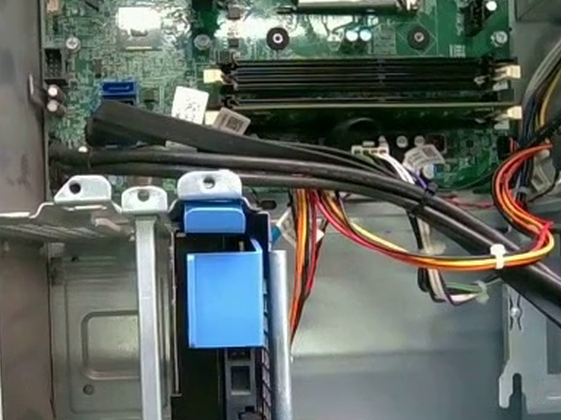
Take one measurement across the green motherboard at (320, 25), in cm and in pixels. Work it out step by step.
Physical span ≈ 24.5 cm
Endpoints: (44, 31), (508, 22)
Apparent span = sqrt((508 - 44)^2 + (31 - 22)^2) = 464 px
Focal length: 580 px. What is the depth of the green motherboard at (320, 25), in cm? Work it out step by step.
Depth = focal length * physical span / apparent span = 580 * 24.5 / 464 = 30.6 cm
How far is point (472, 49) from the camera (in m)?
0.31
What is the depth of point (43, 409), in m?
0.28
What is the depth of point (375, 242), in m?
0.24
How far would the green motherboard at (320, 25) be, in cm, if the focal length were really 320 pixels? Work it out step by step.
Depth = focal length * physical span / apparent span = 320 * 24.5 / 464 = 16.9 cm
